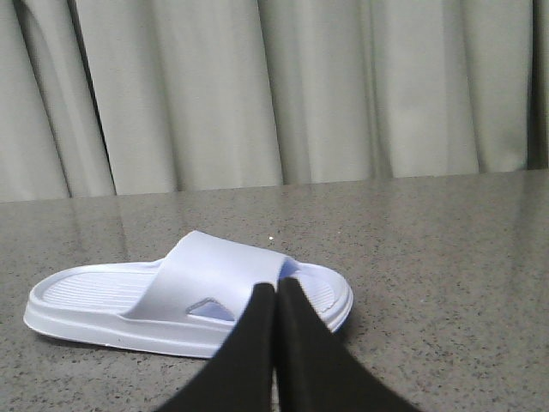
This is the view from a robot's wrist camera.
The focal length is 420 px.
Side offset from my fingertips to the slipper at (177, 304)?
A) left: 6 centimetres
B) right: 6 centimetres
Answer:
A
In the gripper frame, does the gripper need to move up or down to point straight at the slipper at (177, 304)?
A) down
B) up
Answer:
A
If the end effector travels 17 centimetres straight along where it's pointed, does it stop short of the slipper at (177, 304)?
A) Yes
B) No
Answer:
B
